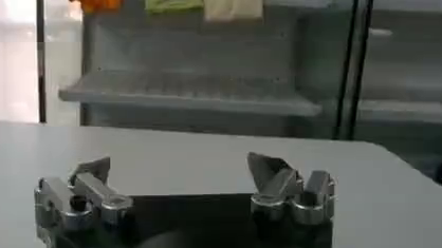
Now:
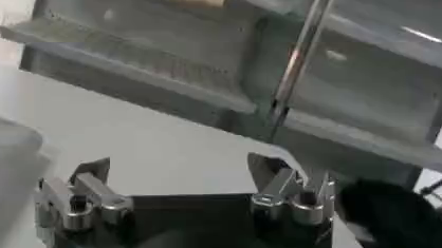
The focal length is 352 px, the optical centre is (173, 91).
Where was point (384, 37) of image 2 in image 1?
[440, 1]
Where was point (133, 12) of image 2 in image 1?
[174, 45]
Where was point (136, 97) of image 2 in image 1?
[197, 126]
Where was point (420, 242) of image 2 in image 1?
out of view
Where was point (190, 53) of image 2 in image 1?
[239, 70]
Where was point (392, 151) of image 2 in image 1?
out of view
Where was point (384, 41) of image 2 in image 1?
out of view
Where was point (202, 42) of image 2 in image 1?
[248, 57]
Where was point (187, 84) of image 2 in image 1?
[247, 102]
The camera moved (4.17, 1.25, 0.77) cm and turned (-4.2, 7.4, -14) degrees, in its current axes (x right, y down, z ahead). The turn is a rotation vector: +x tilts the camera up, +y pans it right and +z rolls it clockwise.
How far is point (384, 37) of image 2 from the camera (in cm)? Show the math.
In image 1: (440, 1)
Lens distortion: too large to triangulate
Depth ~ 120.1 cm
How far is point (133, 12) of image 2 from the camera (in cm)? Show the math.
In image 1: (174, 45)
Lens distortion: small
Without the rotation = (174, 45) rotated by (4.2, -7.4, 14) degrees = (143, 14)
Disparity in x = 143 - 133 = 10 px
Pixels from centre = 143 - 173 = -30 px
Depth = (focal length * move right - pixels from centre * move ahead) / disparity = (352 * 4.17 - (-30) * 0.77) / 10 = (1467.84 - (-23.1)) / 10 = 1490.94 / 10 = 149.1 cm
